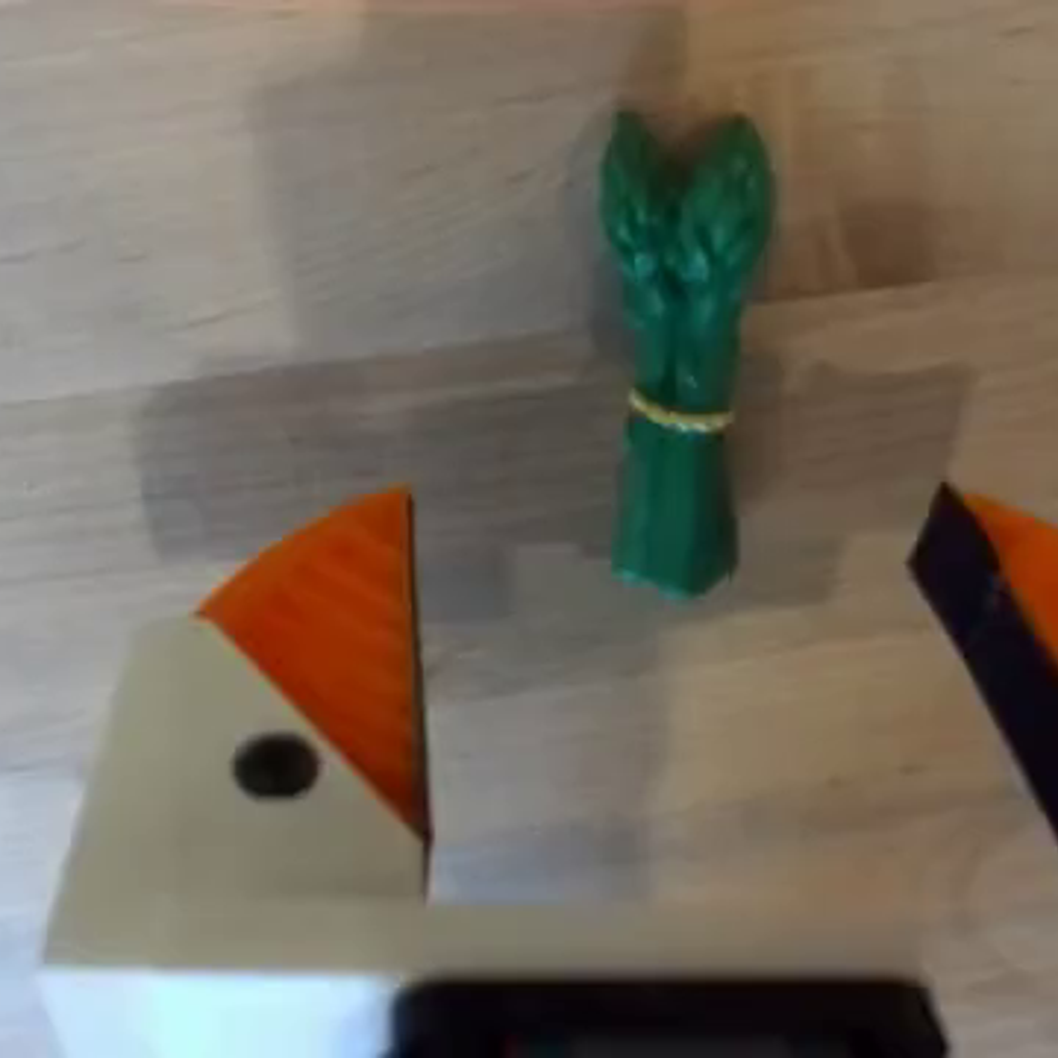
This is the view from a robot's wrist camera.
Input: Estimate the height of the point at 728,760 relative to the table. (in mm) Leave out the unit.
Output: 0
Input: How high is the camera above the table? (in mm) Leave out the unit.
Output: 223
